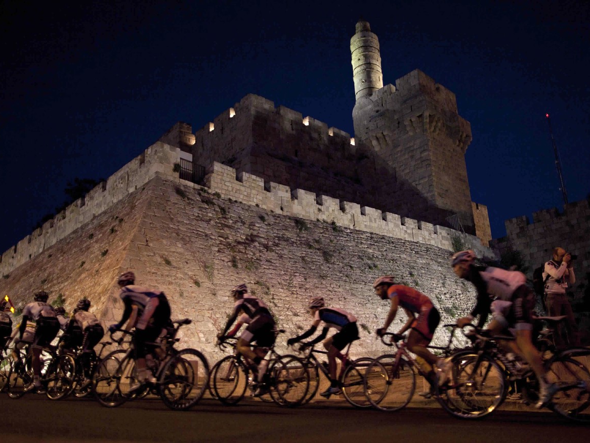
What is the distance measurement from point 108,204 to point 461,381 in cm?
1271

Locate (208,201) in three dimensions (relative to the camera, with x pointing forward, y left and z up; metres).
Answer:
(13.65, 2.43, 0.57)

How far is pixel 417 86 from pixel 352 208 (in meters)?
11.9

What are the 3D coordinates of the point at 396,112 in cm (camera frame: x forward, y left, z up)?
(2688, -579, 622)

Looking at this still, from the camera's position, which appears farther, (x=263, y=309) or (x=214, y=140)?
(x=214, y=140)

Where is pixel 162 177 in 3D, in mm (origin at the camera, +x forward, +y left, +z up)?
(13139, 3559, 1195)

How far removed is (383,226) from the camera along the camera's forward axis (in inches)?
718

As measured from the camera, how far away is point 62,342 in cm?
825

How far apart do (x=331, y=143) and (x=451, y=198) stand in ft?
24.0

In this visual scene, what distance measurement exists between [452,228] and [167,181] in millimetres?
16226

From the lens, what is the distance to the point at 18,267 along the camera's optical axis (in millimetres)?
18586

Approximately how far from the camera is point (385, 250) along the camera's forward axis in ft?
56.7

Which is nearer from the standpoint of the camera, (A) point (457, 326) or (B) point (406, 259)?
(A) point (457, 326)

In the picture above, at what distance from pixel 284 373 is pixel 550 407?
3034mm

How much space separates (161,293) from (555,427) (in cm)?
440

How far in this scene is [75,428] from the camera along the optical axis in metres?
4.09

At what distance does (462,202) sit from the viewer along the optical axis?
25877mm

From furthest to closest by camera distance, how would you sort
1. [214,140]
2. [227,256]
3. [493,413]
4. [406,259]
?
[214,140] > [406,259] > [227,256] > [493,413]

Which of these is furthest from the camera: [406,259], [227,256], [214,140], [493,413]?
[214,140]

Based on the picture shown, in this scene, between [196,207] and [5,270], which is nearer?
[196,207]

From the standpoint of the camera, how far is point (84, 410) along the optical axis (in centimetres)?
547

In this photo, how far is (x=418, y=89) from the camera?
26.0 metres

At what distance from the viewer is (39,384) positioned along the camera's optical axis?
23.9 feet
